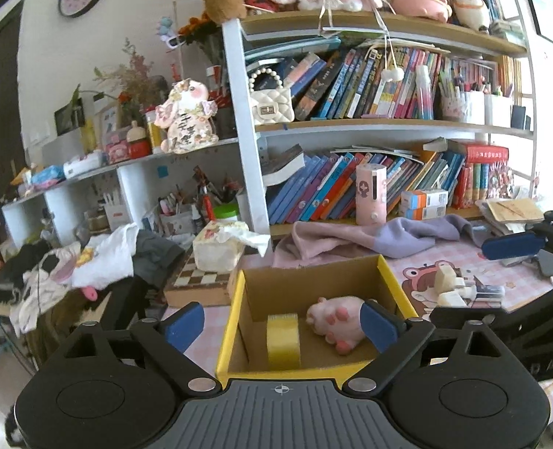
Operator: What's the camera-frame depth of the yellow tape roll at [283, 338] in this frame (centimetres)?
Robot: Approx. 34.4 centimetres
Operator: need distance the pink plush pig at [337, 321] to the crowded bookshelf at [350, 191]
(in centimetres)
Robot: Approx. 45.8 centimetres
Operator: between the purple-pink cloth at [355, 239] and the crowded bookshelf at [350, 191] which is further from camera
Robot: The crowded bookshelf
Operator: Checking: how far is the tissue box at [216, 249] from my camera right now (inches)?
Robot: Approx. 21.5 inches
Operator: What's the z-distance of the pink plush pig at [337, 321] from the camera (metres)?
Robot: Approx. 0.378 metres
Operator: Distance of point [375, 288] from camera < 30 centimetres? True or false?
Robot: False
